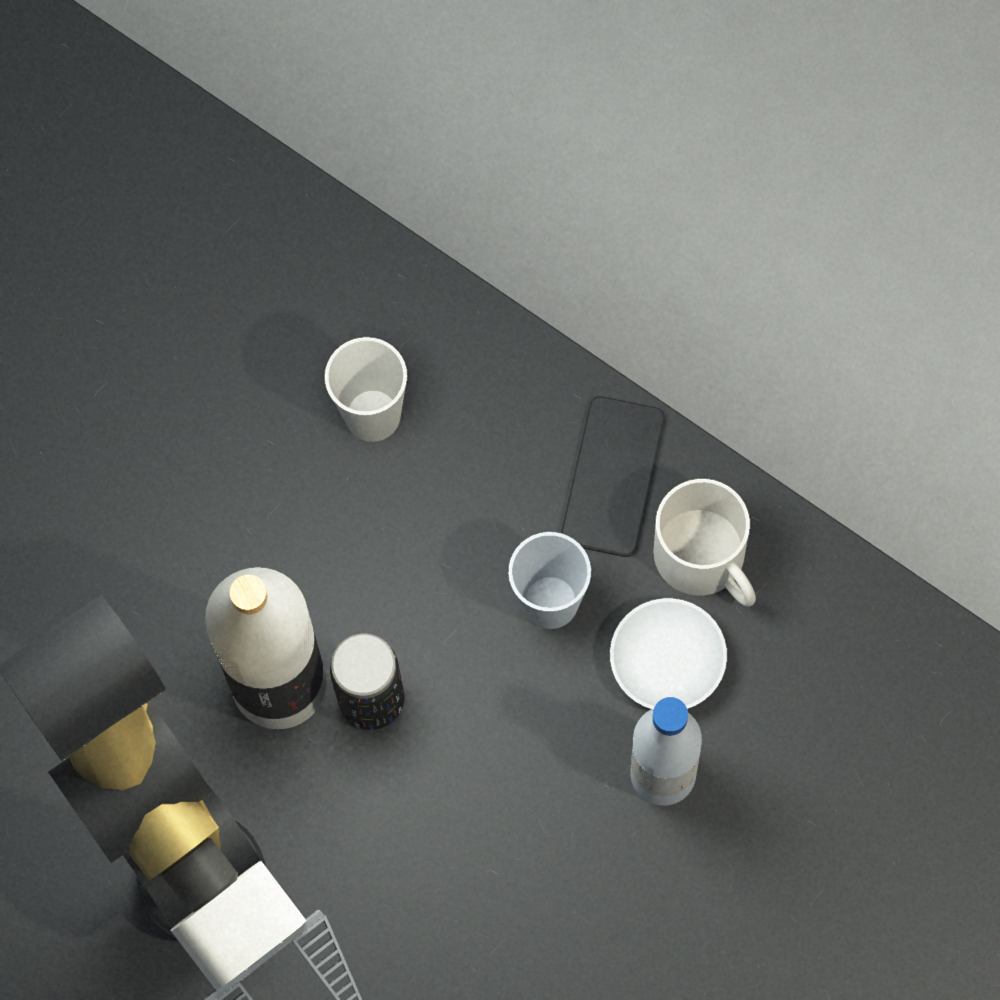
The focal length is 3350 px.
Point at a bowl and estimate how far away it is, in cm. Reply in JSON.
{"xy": [668, 653], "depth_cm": 308.8}
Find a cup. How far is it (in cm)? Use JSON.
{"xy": [549, 578], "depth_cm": 311.1}
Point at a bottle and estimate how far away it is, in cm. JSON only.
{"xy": [266, 647], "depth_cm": 284.1}
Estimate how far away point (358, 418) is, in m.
3.066
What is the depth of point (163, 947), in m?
3.021
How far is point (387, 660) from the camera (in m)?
2.961
